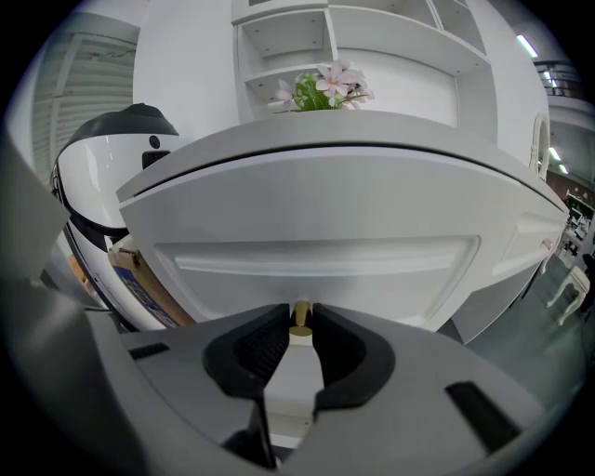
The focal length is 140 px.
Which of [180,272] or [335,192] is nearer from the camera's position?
[335,192]

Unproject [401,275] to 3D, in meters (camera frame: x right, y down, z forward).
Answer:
(0.070, 0.027, 0.084)

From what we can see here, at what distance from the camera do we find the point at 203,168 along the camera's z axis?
6.5 centimetres

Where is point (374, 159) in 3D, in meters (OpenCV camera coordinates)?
(0.032, -0.033, 0.052)

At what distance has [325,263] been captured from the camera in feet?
0.28

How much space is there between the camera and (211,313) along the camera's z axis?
0.491ft

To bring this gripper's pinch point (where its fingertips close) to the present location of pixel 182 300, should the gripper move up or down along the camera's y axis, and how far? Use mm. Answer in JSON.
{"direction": "down", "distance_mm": 31}

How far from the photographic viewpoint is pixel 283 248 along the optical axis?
86 mm

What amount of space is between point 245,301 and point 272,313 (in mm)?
42

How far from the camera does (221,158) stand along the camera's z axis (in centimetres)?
6.2

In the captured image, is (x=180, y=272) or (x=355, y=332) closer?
(x=355, y=332)

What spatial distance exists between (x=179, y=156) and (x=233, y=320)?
104 millimetres

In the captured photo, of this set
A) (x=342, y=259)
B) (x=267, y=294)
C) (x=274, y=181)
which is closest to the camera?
(x=274, y=181)

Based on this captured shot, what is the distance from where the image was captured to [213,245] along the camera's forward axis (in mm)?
92

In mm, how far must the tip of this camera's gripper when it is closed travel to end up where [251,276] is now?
39

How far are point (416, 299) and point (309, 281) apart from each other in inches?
3.99

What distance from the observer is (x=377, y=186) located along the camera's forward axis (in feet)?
0.19

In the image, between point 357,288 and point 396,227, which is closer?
point 396,227

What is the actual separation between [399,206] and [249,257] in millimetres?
94

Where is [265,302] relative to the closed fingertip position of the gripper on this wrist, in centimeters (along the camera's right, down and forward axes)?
(-2.3, 0.3, 0.6)

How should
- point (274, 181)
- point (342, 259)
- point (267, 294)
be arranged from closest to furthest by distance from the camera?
point (274, 181)
point (342, 259)
point (267, 294)

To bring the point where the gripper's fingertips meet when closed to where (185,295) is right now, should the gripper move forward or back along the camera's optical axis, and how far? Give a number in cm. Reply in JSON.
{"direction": "forward", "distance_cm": 2.8}

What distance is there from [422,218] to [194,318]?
0.29 metres

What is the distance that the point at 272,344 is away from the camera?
0.265 ft

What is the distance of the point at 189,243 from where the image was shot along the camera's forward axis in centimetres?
9.5

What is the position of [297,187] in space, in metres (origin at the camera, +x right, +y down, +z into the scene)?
(-0.001, -0.023, 0.062)

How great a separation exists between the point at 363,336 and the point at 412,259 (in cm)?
5.9
